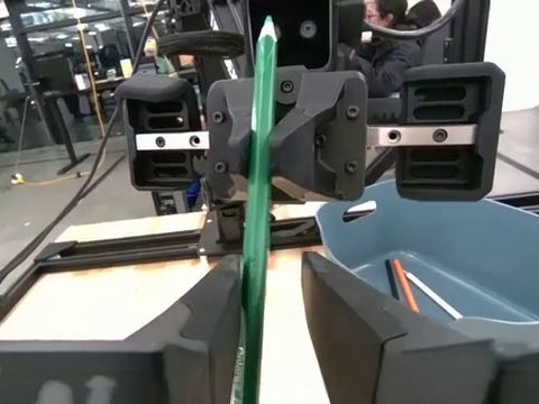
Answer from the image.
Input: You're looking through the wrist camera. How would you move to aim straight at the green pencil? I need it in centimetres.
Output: Left by 0.4 centimeters, then up by 1.0 centimeters.
